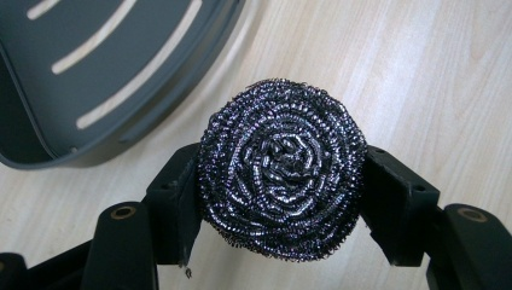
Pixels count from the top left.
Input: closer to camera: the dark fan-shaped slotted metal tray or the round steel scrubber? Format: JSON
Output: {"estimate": "round steel scrubber"}
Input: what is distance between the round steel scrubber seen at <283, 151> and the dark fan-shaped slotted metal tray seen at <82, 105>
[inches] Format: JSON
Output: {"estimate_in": 6.1}
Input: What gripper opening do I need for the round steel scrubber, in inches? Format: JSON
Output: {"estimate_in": 2.1}
